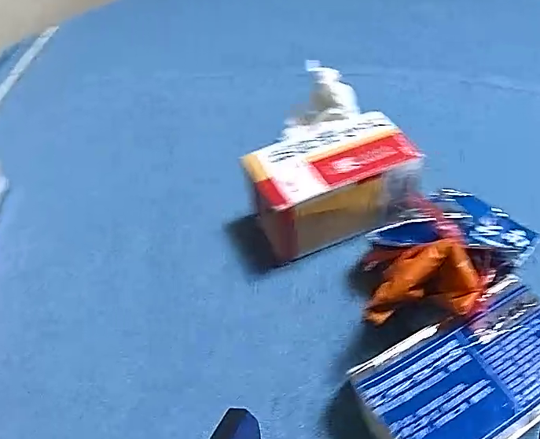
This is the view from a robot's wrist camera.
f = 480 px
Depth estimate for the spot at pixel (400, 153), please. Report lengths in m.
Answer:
About 0.24 meters from the camera.
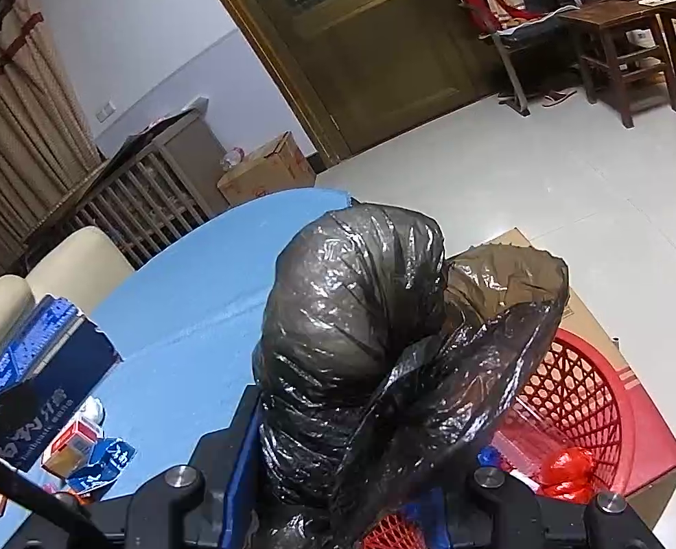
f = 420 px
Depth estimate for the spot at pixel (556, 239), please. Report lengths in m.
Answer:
About 1.23 meters from the camera.
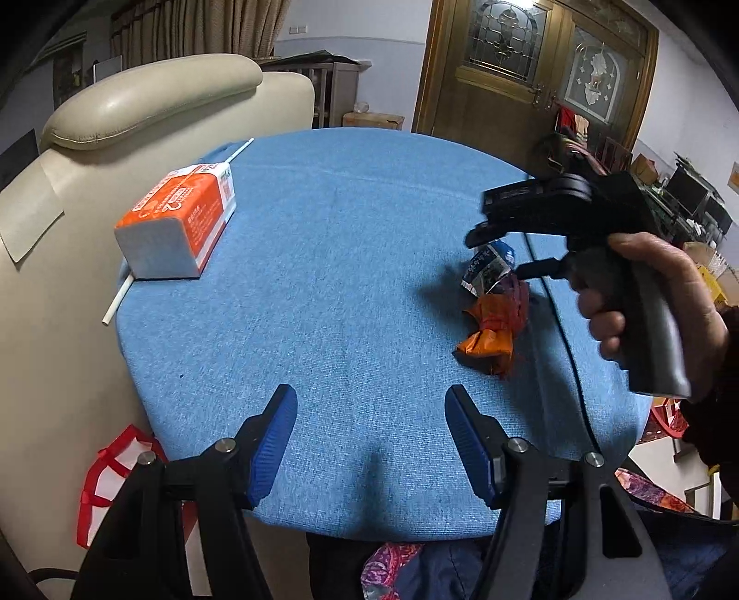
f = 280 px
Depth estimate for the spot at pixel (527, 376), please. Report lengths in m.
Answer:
About 0.21 meters from the camera.
